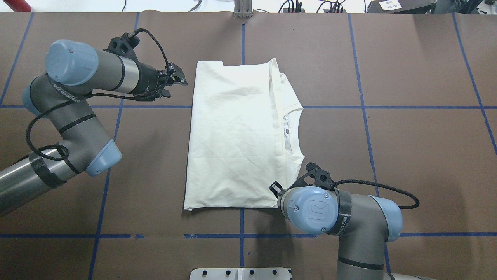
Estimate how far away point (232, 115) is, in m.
0.879
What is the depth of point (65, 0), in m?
1.196
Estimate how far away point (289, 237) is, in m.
0.759
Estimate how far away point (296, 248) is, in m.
0.749
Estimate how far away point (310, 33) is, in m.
1.013
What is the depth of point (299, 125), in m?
0.877
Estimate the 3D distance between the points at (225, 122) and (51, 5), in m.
0.999
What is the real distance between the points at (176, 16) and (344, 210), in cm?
92.8
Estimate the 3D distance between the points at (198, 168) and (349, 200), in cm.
46.3
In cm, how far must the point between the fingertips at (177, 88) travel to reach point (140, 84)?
16.9
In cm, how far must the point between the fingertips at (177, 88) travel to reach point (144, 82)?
17.0
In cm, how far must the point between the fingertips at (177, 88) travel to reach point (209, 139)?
18.3
